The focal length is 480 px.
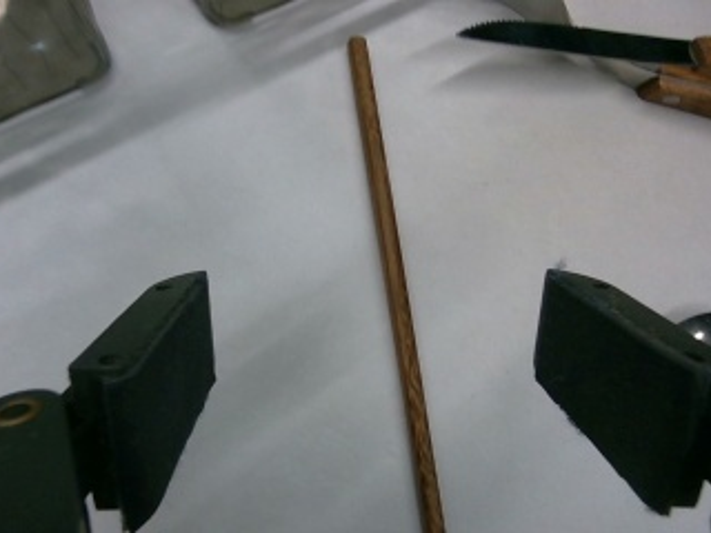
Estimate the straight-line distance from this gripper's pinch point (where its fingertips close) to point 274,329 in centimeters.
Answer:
4.6

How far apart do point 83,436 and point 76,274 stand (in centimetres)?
9.1

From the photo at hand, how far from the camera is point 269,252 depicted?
153 millimetres

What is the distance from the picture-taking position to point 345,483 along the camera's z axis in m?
0.136

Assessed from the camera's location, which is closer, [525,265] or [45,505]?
[45,505]

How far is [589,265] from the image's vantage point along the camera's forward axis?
173 millimetres

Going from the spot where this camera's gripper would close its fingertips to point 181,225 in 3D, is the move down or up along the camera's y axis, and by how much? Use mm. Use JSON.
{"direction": "up", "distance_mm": 21}

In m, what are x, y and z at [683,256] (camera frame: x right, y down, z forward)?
(0.121, -0.004, 0.181)

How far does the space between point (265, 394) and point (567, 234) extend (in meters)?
0.119

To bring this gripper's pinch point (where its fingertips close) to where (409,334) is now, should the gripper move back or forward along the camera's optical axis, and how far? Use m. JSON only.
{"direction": "forward", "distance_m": 0.039}

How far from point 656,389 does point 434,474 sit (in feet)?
0.275

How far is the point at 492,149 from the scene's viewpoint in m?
0.181

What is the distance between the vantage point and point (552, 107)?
192 mm

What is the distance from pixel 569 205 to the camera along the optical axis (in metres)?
0.179

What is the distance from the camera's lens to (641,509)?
0.489ft

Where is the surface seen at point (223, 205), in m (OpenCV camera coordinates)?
(-0.043, -0.020, 0.155)

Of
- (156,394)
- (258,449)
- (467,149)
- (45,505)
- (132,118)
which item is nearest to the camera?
(45,505)

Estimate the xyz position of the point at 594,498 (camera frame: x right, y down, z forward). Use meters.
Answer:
(0.072, 0.070, 0.148)

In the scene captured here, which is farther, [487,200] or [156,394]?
[487,200]

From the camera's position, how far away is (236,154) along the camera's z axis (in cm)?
16.2

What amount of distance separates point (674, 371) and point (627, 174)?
0.143 meters

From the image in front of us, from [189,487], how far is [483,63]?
0.182 meters

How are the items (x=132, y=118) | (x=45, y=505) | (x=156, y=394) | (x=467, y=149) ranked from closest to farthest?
(x=45, y=505) → (x=156, y=394) → (x=132, y=118) → (x=467, y=149)

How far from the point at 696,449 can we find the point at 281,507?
0.101 m

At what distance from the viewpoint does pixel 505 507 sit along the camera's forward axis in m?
0.142

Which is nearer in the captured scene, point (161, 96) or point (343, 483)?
point (343, 483)

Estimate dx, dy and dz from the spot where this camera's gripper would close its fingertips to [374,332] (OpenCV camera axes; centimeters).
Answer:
(0.0, 1.3, 3.8)
